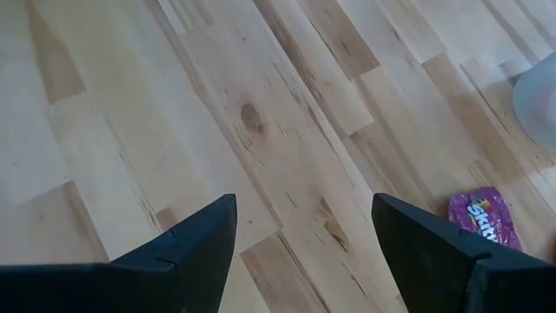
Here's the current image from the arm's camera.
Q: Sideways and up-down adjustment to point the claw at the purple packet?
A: It needs 17.4 cm right and 8.4 cm down.
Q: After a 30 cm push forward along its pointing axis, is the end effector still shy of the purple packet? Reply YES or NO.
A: NO
